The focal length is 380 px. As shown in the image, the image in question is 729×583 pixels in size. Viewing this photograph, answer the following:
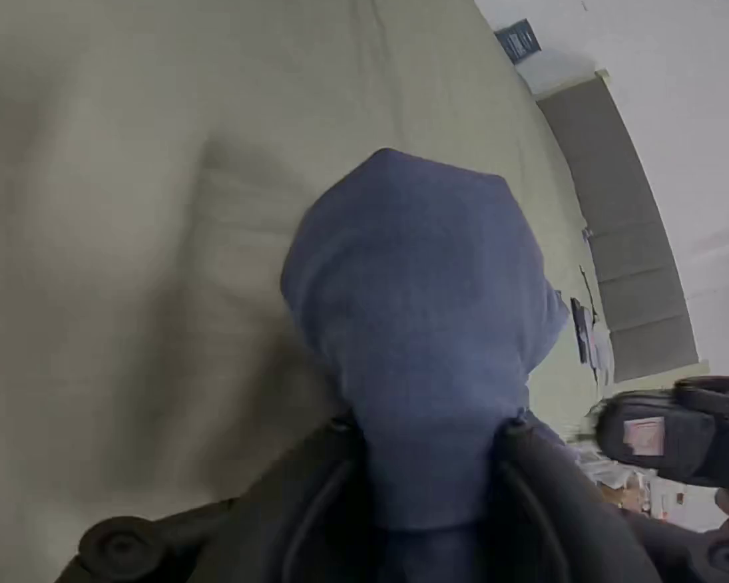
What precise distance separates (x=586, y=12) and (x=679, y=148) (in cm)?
138.6

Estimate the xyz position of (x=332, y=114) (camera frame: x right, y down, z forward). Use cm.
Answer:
(-1.9, -8.9, 17.9)

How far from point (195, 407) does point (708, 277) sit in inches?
223.66

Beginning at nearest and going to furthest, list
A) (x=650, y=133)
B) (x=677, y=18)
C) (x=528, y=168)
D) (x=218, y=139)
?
(x=218, y=139) → (x=528, y=168) → (x=677, y=18) → (x=650, y=133)

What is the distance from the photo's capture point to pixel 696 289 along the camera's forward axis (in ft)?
11.89

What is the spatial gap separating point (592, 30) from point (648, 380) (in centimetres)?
125.4

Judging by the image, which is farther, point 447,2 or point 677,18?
point 677,18

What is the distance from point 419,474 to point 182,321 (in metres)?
0.07

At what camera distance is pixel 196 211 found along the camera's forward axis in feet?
0.36

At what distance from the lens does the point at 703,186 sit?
207.7 centimetres

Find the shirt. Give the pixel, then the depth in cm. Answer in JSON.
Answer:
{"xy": [413, 311], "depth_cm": 9.4}

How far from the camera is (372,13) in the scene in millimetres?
237

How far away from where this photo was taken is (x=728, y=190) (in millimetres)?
2117

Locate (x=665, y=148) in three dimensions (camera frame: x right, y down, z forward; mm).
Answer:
(1792, -836, 1654)

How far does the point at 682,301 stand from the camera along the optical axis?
88.2 centimetres

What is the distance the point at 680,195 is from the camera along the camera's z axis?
223.1 cm

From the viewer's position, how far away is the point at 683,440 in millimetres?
124

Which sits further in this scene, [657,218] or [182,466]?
[657,218]
